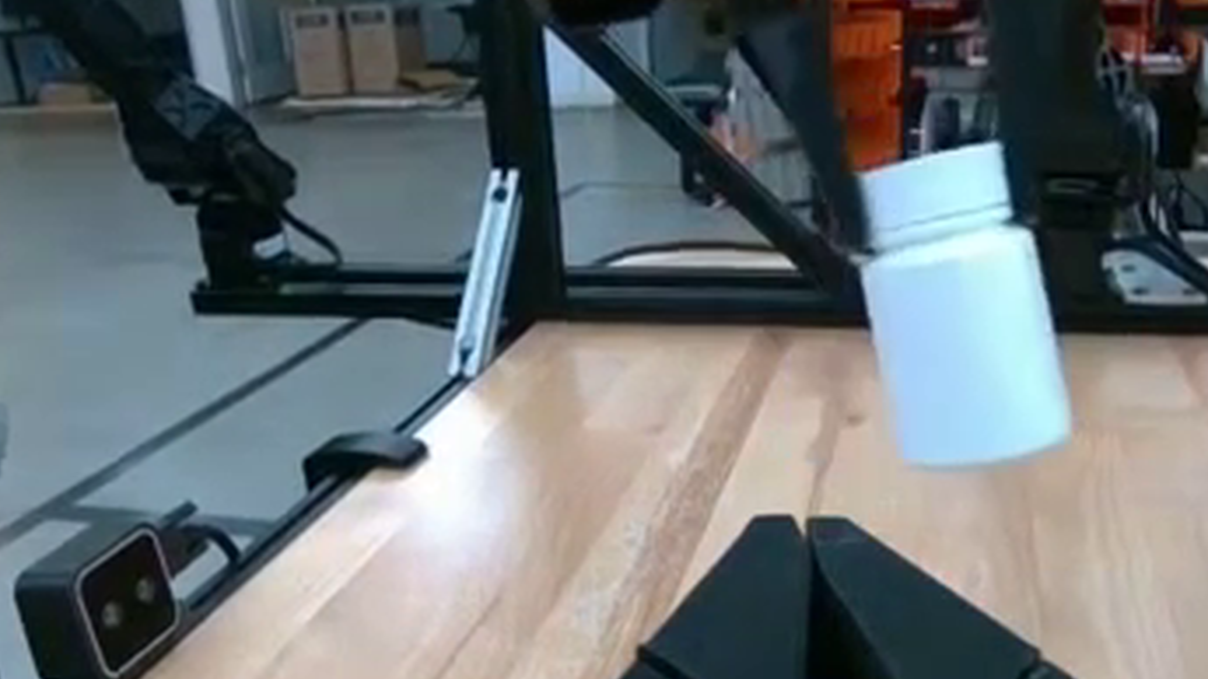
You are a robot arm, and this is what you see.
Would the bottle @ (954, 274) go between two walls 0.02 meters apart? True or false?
False.
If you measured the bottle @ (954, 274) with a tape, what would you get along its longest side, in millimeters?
67
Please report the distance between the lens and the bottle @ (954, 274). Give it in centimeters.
24.3
